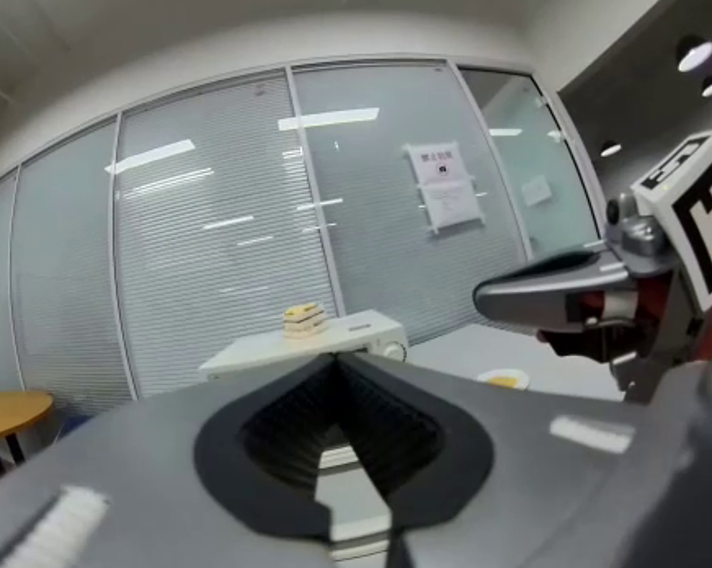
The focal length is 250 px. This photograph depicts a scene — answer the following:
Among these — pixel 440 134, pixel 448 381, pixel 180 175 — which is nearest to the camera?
pixel 448 381

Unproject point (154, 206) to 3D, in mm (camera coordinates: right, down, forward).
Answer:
(-982, -344, 918)

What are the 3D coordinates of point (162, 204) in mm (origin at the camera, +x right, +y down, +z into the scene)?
(-935, -353, 926)

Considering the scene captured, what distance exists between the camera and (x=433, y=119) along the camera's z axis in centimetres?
116.5

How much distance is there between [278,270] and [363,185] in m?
0.56

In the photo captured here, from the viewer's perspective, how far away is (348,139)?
108.6 centimetres

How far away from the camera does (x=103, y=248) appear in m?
0.86

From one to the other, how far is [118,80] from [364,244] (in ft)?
6.37

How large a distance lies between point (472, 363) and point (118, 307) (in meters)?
1.50

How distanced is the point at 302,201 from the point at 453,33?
5.775 feet

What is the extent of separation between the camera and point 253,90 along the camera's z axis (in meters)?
1.00

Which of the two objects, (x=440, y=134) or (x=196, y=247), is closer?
(x=196, y=247)

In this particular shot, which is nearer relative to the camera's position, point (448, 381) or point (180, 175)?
point (448, 381)

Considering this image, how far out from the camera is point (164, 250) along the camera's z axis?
36.82 inches

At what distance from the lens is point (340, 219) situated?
3.558 feet

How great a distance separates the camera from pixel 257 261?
3.344 ft

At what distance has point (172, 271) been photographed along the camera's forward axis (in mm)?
946

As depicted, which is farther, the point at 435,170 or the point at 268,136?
the point at 435,170

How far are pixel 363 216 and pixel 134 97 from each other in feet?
5.18

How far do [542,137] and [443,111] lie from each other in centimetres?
87.7

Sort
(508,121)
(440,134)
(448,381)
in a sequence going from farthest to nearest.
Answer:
(508,121) > (440,134) > (448,381)

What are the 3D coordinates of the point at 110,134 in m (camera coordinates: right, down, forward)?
(-1.430, -0.812, 0.832)

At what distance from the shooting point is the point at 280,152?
1030 mm
